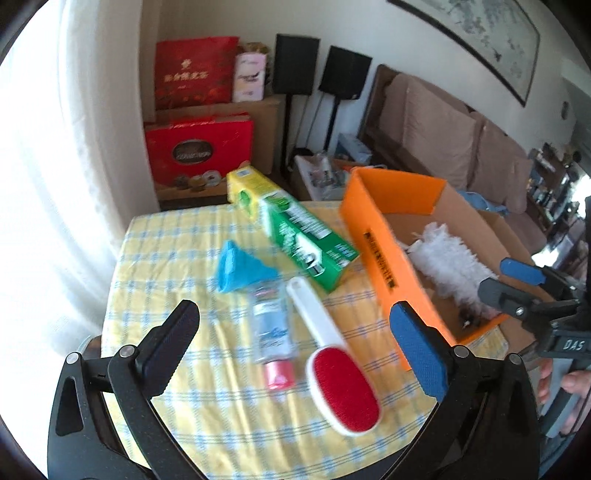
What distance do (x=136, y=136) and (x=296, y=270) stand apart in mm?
424

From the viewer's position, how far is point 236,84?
0.557m

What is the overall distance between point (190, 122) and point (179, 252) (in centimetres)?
39.0

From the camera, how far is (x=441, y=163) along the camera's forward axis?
0.874 m

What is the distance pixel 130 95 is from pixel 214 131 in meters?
0.255

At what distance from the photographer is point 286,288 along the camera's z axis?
0.285m

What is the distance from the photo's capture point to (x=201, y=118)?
521 millimetres

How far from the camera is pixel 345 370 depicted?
0.638 ft

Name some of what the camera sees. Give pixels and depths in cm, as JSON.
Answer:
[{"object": "bottle", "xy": [272, 329], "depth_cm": 22.9}]

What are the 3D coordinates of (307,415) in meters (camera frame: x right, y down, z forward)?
(0.014, 0.179, 0.179)

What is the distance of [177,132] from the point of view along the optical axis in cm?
48.3

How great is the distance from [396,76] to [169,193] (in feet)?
3.597

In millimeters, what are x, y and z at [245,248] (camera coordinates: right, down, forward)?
(-69, 15, 321)

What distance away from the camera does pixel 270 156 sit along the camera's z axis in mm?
740

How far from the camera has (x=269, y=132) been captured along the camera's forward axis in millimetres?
671

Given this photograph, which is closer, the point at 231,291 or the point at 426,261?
the point at 231,291

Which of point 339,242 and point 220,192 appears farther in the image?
point 220,192

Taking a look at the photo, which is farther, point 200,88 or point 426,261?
point 200,88
